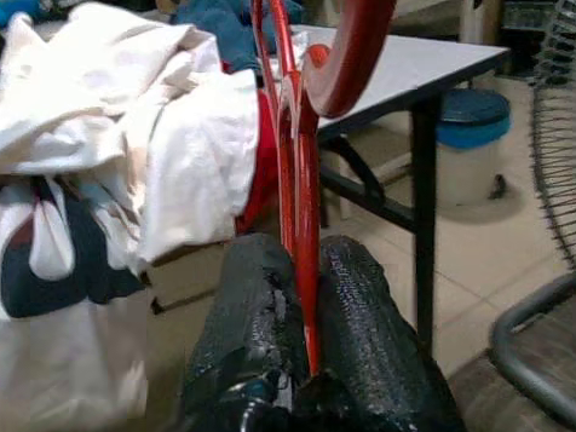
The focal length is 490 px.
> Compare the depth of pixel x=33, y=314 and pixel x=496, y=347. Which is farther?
pixel x=496, y=347
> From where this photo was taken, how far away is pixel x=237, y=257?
approximately 81 mm
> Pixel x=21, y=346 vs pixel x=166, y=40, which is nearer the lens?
pixel x=21, y=346
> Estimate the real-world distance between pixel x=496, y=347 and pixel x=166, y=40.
approximately 474 mm
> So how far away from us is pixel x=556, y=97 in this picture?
approximately 431 mm
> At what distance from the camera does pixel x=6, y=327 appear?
approximately 330 mm
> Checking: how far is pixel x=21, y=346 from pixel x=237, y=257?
approximately 332 mm
